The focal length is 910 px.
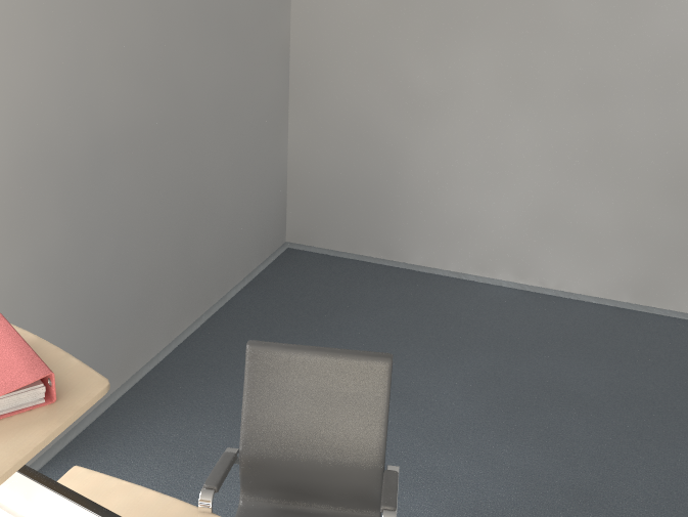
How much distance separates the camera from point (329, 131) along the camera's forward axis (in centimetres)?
610

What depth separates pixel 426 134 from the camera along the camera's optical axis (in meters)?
5.88

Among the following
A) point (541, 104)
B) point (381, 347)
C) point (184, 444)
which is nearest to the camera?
point (184, 444)

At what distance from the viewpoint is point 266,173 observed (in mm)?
5968

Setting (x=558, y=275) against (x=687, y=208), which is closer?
(x=687, y=208)

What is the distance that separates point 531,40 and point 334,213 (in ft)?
5.81

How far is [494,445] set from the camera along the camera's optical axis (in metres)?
4.38

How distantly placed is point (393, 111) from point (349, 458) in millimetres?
3342

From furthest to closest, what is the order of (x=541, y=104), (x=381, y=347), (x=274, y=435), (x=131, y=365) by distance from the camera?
(x=541, y=104) > (x=381, y=347) > (x=131, y=365) > (x=274, y=435)

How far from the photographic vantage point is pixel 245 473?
3053 millimetres

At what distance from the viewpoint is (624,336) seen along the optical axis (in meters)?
5.48

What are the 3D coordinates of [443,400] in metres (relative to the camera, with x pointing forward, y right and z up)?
(4.72, 0.51, -0.73)

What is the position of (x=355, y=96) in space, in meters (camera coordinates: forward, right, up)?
(5.95, 0.07, 1.06)

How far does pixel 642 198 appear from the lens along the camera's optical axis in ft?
18.3

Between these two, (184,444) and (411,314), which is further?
(411,314)

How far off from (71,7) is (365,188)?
285 cm

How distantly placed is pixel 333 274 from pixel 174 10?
2.25m

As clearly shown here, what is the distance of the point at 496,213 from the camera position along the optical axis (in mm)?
5920

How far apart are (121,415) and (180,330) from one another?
827 millimetres

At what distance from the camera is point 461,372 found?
500cm

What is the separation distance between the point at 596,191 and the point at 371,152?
146 cm

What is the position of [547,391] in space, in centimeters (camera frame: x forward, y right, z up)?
(486, 107, -70)

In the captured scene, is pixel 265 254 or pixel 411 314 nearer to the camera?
pixel 411 314
